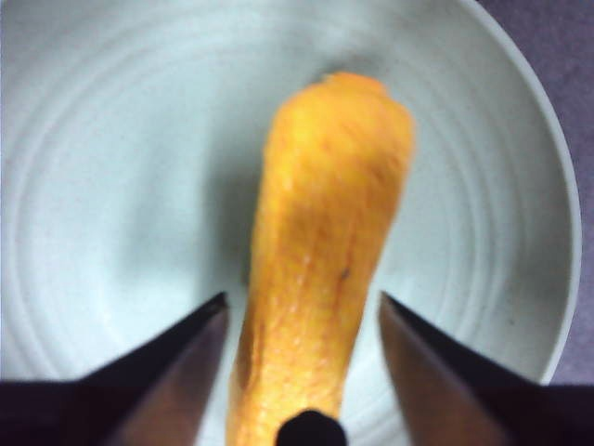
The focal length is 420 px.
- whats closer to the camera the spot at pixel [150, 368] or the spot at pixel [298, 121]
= spot at pixel [150, 368]
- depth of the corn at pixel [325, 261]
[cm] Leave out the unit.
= 11.0
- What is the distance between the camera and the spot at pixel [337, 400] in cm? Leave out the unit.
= 11.9
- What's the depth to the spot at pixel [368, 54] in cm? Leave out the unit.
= 13.0
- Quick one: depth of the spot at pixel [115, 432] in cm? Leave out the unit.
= 6.7
